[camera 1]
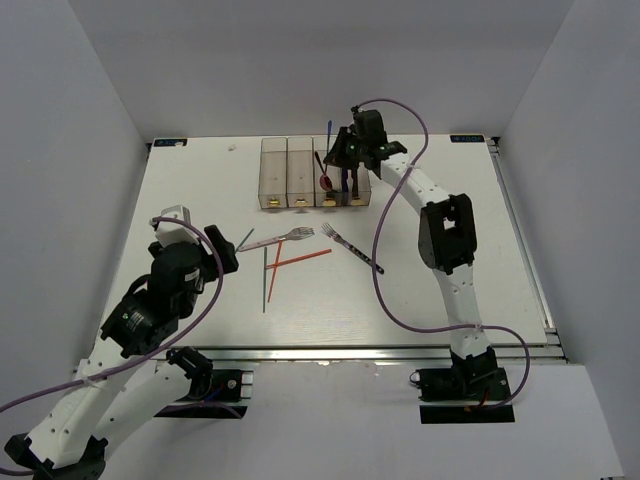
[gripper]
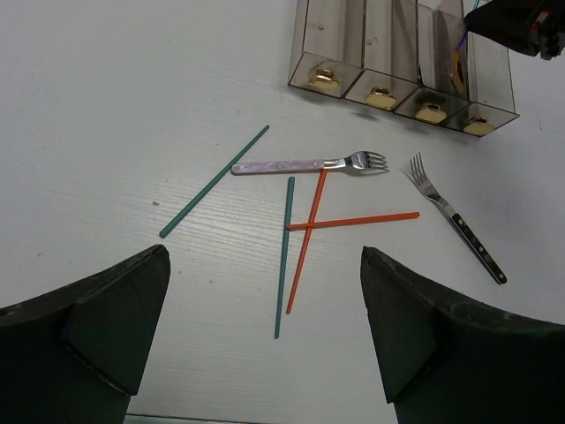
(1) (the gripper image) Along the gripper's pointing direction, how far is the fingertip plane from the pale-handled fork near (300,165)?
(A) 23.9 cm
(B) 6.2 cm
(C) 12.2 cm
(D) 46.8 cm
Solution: A
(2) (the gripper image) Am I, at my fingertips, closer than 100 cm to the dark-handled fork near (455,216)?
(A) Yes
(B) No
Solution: A
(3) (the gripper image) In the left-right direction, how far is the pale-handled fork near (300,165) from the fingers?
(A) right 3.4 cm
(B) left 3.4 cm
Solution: A
